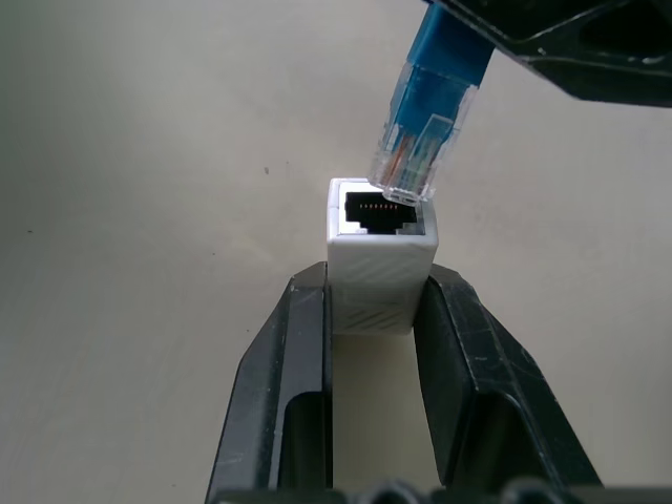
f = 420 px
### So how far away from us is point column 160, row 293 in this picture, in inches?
4.0

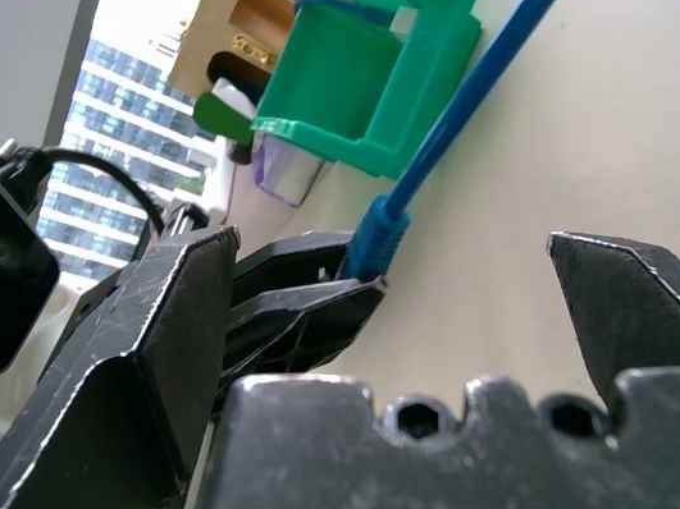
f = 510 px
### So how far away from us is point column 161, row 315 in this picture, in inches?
2.6

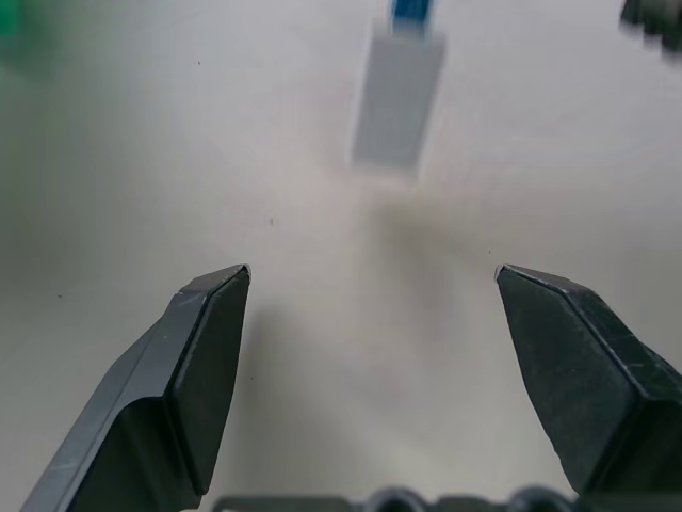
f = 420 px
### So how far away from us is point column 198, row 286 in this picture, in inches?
3.2

